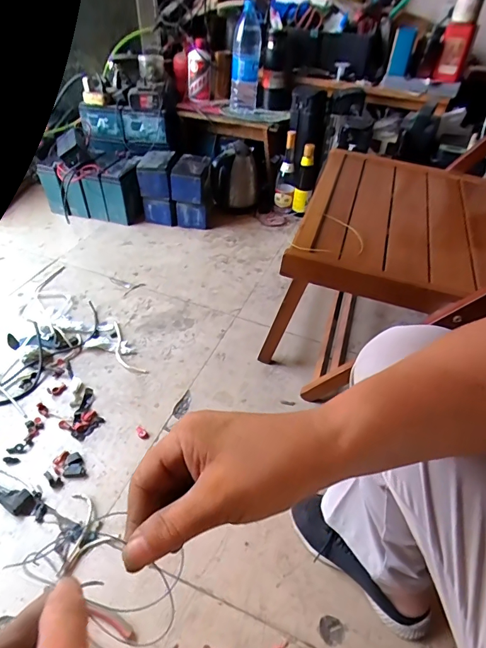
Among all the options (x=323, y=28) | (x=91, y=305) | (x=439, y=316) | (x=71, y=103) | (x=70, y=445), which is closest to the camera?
(x=439, y=316)

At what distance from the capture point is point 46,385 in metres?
0.86

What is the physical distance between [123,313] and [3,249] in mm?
518

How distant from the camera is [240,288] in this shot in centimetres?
112.9

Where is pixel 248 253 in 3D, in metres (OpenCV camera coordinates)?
(0.015, -0.215, 1.232)

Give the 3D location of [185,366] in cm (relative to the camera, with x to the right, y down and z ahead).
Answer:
(-13.4, 9.9, 92.6)

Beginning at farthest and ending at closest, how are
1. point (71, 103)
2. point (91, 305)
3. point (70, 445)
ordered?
point (71, 103), point (91, 305), point (70, 445)

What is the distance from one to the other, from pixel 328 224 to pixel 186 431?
2.029 ft

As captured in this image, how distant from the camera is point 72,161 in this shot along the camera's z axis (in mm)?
1246

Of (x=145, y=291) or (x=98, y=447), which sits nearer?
(x=98, y=447)

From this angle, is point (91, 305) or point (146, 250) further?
point (146, 250)

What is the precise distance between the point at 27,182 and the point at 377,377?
1.62 meters

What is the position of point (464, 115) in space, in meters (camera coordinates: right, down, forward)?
(0.768, -0.721, 1.395)

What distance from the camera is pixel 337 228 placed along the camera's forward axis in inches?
29.30

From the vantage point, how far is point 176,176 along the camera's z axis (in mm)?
1206

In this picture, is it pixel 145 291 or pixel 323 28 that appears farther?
pixel 323 28

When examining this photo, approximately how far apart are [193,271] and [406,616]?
92.5 cm

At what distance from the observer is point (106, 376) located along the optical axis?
0.89m

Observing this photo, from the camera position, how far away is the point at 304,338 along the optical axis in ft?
3.31

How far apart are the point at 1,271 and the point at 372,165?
1055 mm

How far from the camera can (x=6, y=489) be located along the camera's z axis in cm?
70.6

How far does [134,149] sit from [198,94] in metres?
0.30

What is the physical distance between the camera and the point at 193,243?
1.26 metres
